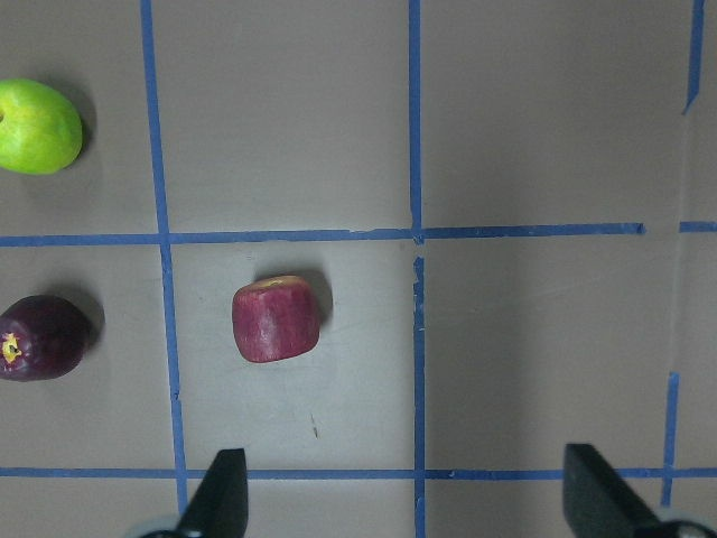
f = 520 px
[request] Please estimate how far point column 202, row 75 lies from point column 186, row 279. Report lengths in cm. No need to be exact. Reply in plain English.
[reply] As the crow flies, point column 202, row 75 to point column 186, row 279 is 19 cm.
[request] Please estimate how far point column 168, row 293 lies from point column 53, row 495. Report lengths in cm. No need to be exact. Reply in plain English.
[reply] As the crow flies, point column 168, row 293 to point column 53, row 495 is 25 cm.
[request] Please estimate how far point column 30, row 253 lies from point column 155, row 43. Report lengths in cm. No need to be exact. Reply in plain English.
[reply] As the crow flies, point column 30, row 253 to point column 155, row 43 is 23 cm.
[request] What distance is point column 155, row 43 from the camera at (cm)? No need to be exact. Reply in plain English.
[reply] In this image, the depth of point column 155, row 43 is roughly 46 cm.
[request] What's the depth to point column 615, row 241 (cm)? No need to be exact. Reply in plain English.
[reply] Judging by eye, point column 615, row 241 is 47 cm from the camera.
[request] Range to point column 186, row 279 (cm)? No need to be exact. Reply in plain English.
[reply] Point column 186, row 279 has a depth from the camera of 50 cm.
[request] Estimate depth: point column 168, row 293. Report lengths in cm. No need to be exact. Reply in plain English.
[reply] Point column 168, row 293 sits 50 cm from the camera.
